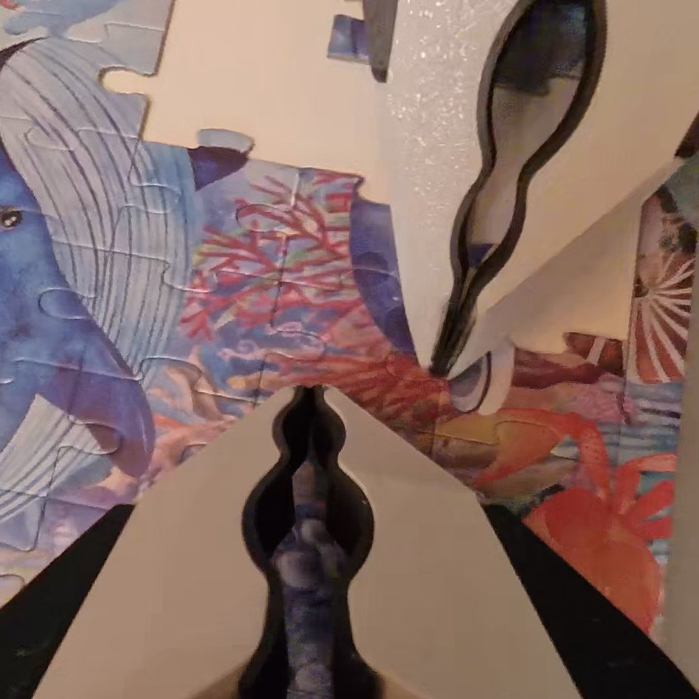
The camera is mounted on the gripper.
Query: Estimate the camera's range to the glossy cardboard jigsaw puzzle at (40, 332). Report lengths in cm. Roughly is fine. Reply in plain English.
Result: The glossy cardboard jigsaw puzzle at (40, 332) is at a depth of 16 centimetres.
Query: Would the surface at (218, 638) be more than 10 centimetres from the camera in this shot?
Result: No
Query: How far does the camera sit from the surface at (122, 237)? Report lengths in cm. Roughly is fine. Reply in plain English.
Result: The distance from the camera to the surface at (122, 237) is 17 centimetres.
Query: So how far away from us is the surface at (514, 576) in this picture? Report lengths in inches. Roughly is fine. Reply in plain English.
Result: In camera coordinates, the surface at (514, 576) has a depth of 3 inches.
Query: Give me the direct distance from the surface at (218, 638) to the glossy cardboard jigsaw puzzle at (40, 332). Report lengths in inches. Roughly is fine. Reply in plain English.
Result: The vector from the surface at (218, 638) to the glossy cardboard jigsaw puzzle at (40, 332) has a length of 5 inches.
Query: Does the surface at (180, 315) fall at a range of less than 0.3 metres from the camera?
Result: Yes
